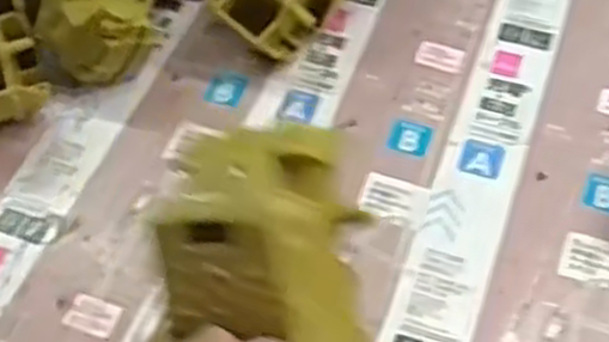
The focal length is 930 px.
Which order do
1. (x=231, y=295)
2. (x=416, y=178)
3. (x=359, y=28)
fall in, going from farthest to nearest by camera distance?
(x=359, y=28) > (x=416, y=178) > (x=231, y=295)

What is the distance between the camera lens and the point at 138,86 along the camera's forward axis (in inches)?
19.18

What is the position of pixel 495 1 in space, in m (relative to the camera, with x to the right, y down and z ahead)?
(0.105, -0.093, 0.506)

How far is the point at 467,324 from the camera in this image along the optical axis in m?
0.402

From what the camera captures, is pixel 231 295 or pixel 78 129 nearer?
pixel 231 295

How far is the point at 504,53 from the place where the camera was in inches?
19.11

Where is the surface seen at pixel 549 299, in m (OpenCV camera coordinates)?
(0.107, 0.056, 0.406)

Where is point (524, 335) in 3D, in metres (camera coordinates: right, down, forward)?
(0.094, 0.070, 0.398)

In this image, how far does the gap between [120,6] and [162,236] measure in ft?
0.715

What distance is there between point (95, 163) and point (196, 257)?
8.58 inches

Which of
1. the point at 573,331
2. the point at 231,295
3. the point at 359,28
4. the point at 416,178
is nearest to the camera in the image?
the point at 231,295

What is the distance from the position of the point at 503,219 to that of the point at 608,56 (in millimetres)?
117

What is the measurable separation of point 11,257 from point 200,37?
0.153 m

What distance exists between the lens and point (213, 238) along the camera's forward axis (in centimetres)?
25.7

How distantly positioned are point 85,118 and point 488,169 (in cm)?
20.6

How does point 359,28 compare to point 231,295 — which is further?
point 359,28

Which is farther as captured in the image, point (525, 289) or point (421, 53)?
point (421, 53)

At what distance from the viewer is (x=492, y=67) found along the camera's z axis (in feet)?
1.575

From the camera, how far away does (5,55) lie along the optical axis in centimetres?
45.5

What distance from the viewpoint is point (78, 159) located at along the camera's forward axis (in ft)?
1.530

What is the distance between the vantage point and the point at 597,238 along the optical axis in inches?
16.68

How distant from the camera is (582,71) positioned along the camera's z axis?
47.6cm

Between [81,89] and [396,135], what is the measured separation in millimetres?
166
